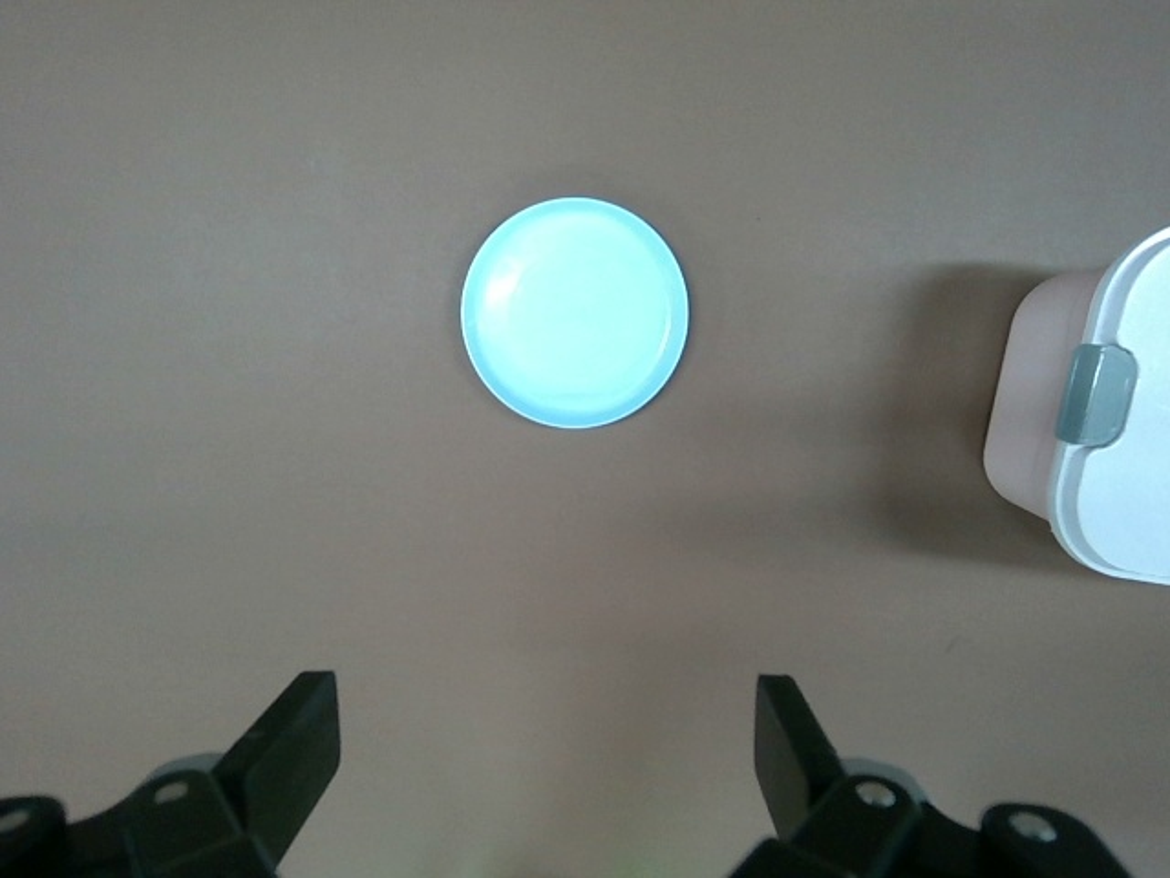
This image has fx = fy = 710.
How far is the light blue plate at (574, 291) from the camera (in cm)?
57.7
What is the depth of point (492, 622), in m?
0.646
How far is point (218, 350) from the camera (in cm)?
60.4
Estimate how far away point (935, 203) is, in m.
0.586
